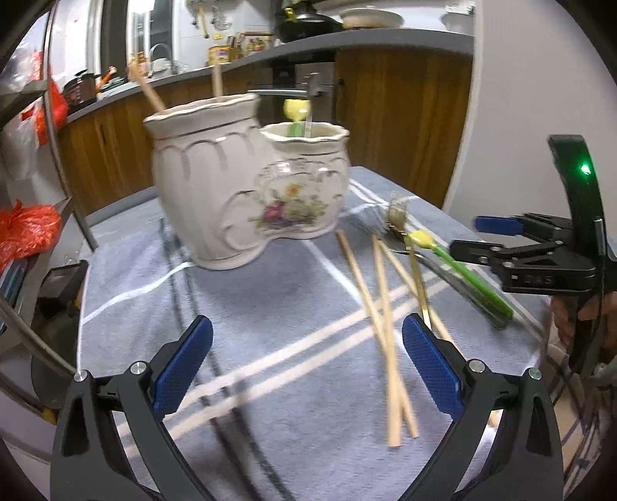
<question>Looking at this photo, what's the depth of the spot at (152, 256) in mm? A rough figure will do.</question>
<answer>201</answer>
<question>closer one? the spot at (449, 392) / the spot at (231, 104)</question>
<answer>spot at (449, 392)</answer>
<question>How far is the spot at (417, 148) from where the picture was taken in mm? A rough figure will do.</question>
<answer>436</answer>
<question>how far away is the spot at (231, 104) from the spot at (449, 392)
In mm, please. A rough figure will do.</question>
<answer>176</answer>
